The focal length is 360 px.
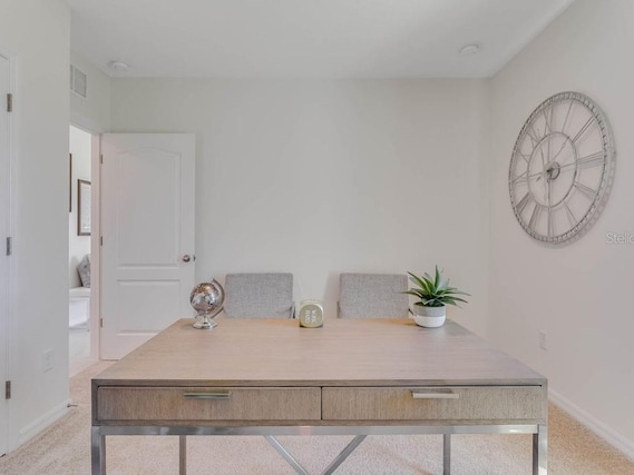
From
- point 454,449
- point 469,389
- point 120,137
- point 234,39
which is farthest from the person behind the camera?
point 120,137

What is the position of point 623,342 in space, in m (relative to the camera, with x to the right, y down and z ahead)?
(1.65, 0.56, 1.97)

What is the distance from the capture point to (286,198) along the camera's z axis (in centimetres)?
334

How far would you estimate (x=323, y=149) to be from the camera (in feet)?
11.0

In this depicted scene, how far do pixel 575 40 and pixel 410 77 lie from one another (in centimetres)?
130

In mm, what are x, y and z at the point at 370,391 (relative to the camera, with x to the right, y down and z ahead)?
(159, 461, 1081)

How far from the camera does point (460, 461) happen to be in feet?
6.25

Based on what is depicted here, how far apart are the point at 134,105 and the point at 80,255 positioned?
9.20ft

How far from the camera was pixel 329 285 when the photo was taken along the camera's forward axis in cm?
337

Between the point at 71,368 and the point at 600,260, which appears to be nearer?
the point at 600,260

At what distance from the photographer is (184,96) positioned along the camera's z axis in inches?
131

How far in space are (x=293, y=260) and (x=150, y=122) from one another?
1.85 meters

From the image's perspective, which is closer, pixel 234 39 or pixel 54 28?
pixel 54 28

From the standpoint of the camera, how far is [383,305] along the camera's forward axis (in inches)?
124

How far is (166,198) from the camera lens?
3232 millimetres

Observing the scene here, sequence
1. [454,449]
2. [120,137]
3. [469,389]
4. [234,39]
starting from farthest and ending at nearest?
1. [120,137]
2. [234,39]
3. [454,449]
4. [469,389]

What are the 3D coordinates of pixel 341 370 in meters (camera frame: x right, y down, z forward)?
(0.08, 0.43, 1.15)

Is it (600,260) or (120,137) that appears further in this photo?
(120,137)

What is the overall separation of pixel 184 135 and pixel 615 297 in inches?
131

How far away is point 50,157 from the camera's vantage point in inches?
86.7

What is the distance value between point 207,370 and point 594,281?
2248 mm

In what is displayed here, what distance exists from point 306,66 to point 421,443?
2.91 m

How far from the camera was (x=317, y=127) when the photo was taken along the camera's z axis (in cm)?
334
